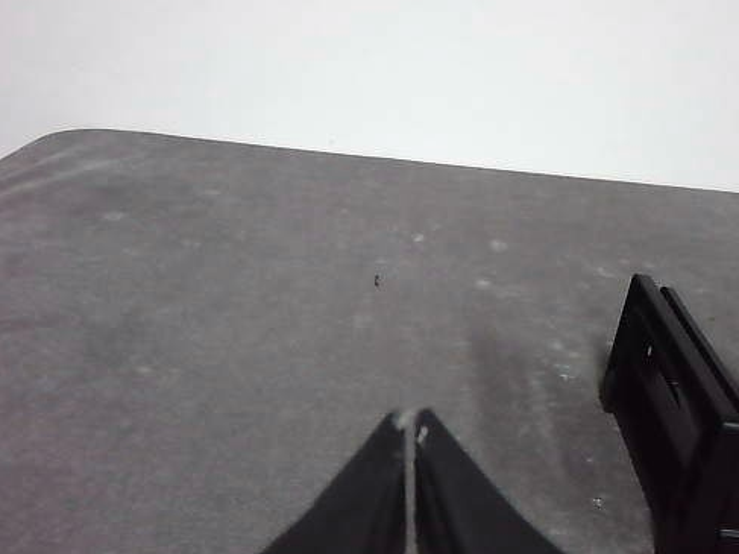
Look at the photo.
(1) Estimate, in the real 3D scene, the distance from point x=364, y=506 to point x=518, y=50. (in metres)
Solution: 0.632 metres or so.
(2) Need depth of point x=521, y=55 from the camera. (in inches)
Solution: Estimated at 25.8 inches.
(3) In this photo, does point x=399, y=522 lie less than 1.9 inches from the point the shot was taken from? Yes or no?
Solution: No
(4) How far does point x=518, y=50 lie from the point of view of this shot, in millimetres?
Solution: The camera is 653 millimetres from point x=518, y=50.
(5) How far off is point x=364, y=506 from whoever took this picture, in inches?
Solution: Roughly 3.5 inches from the viewpoint.
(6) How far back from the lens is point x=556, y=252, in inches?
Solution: Somewhere near 21.4 inches.
